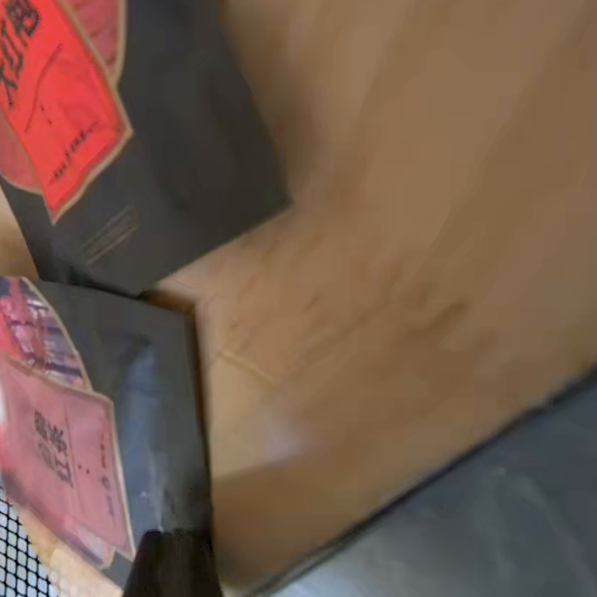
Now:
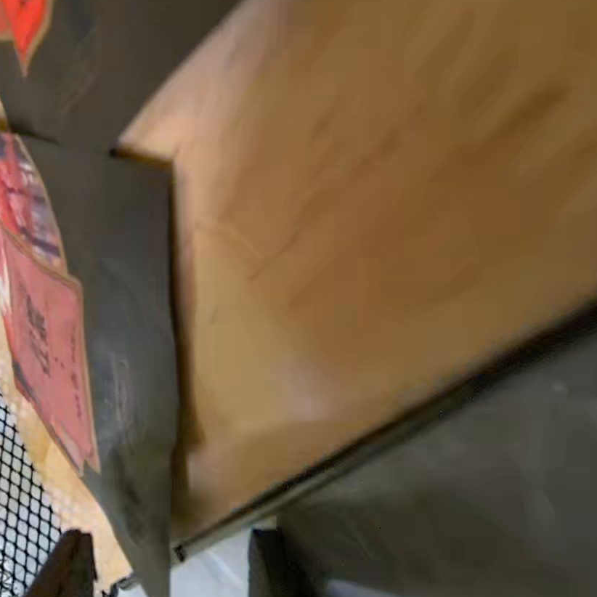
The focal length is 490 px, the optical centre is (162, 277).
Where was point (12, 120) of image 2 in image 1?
[34, 252]
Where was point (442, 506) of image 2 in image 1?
[428, 568]
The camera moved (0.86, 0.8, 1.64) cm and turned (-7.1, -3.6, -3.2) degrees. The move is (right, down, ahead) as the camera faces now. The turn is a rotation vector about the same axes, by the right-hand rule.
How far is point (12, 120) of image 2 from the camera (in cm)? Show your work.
In image 1: (34, 252)
Lens distortion: small, but non-square pixels can throw off triangulation
Estimated depth ≈ 9.8 cm
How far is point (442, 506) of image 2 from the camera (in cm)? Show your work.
In image 1: (428, 568)
Lens distortion: small, but non-square pixels can throw off triangulation
Estimated depth ≈ 6.2 cm
